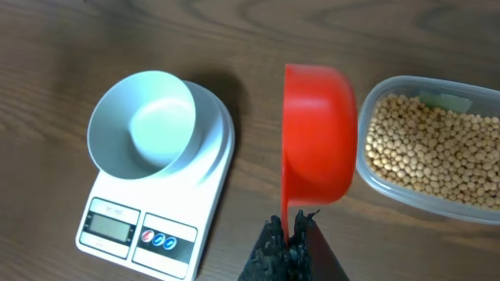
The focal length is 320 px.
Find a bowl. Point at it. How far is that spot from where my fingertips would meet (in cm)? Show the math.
Where the fingertips would meet: at (280, 251), depth ≈ 9.5 cm
Bowl: at (481, 101), depth ≈ 29.2 cm
Forward = object depth − fingertip depth = 29.2 − 9.5 = 19.7 cm
Right of the fingertips ≈ 18.6 cm
Down from the fingertips ≈ -6.5 cm
Straight-line distance = √(forward² + right² + down²) = √(19.7² + 18.6² + (-6.5)²) = 27.9 cm
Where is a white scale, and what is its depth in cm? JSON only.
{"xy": [148, 214], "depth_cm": 35.4}
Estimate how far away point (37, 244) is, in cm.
38.8
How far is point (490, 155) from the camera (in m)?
0.286
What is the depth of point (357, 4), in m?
0.425
